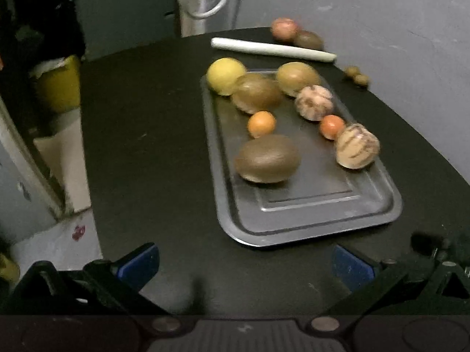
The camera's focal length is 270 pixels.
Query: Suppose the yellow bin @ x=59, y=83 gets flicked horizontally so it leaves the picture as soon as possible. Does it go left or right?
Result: left
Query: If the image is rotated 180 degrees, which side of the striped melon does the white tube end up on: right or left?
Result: right
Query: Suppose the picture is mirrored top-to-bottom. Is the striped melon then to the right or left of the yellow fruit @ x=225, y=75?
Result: right
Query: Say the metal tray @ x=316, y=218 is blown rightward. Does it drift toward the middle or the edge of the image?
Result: the edge
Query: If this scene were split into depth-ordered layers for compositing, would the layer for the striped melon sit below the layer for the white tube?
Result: no
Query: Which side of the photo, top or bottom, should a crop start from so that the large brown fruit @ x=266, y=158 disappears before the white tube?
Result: bottom
